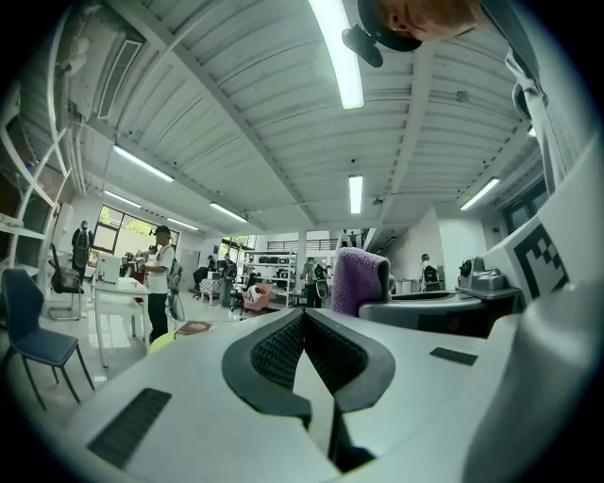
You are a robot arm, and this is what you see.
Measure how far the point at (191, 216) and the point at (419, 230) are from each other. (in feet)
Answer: around 24.8 ft
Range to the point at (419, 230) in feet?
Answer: around 12.1 ft
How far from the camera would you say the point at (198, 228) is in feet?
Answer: around 15.8 ft
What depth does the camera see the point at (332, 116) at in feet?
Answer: around 4.9 ft
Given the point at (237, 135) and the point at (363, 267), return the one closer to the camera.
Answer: the point at (363, 267)
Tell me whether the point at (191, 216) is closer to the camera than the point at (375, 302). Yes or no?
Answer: no
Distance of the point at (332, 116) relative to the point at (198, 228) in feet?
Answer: around 18.3 ft
